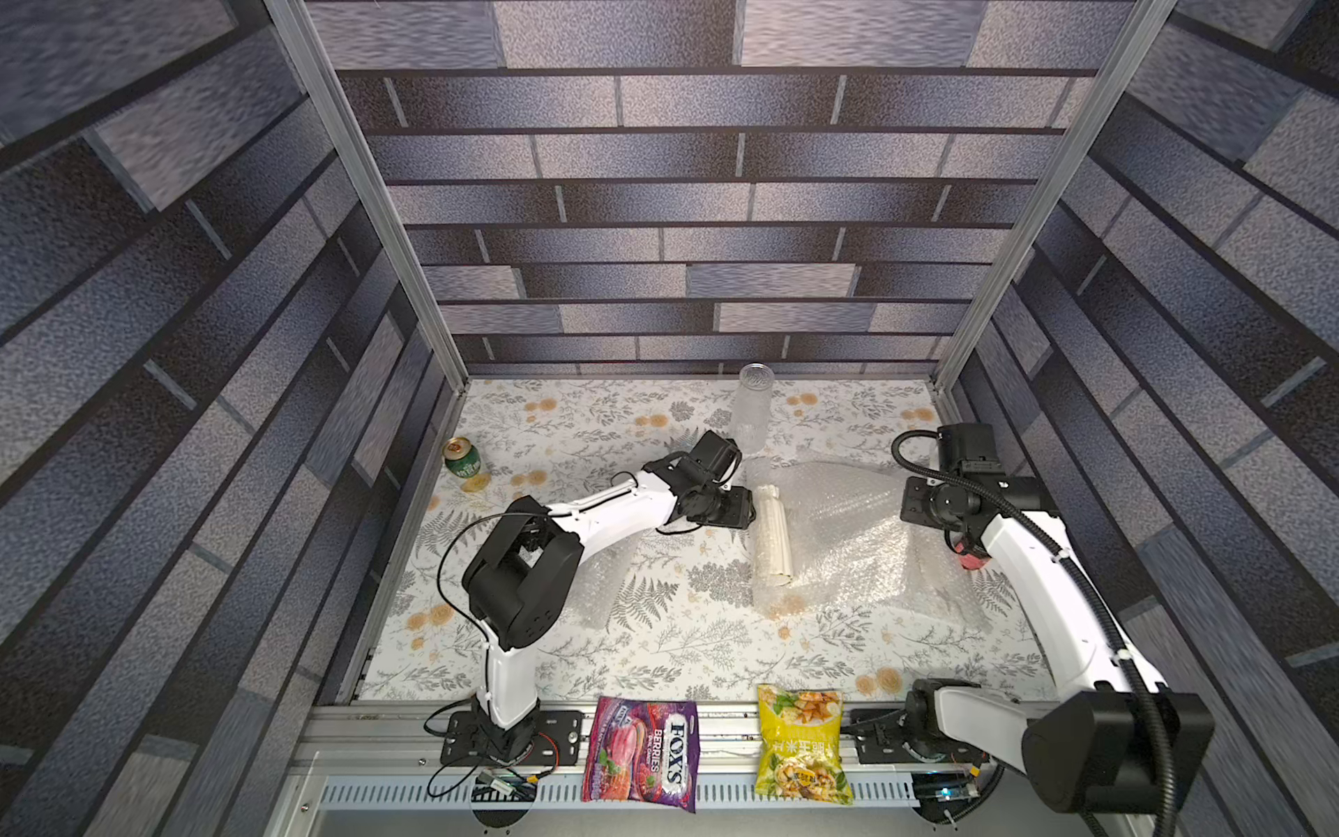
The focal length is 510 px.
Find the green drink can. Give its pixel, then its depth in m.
(462, 458), 0.954 m
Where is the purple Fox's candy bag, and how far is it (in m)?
(648, 750), 0.728 m
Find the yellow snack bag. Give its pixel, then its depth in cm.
(801, 758), 70.0 cm
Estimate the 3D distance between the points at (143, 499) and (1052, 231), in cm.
136.1
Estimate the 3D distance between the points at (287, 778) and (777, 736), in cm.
71.1
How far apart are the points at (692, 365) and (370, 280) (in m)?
0.70
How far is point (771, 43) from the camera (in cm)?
76.0
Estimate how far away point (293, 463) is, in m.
0.73
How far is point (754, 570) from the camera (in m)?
0.88
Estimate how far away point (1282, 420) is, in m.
0.56
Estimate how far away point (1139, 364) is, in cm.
73.6
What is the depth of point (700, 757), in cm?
74.5
